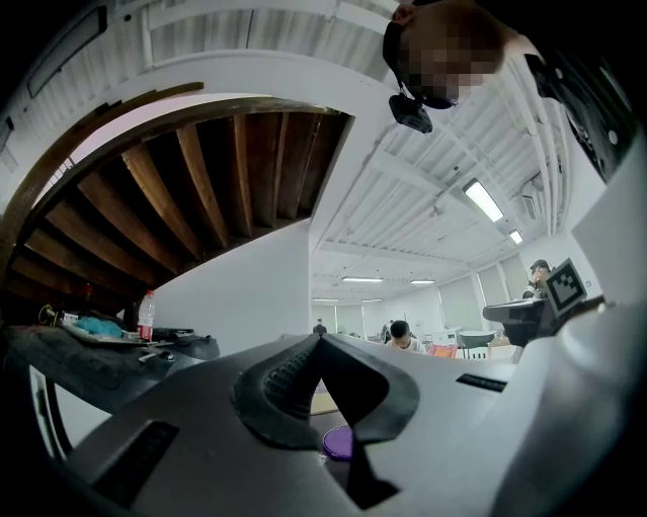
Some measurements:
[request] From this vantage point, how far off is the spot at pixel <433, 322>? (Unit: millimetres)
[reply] approximately 4510 mm
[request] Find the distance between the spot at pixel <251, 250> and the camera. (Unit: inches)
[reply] approximately 58.9 in
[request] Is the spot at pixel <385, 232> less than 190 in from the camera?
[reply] yes
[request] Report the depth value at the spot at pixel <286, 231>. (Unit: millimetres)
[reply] approximately 1732 mm
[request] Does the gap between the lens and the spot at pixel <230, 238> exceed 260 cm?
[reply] no
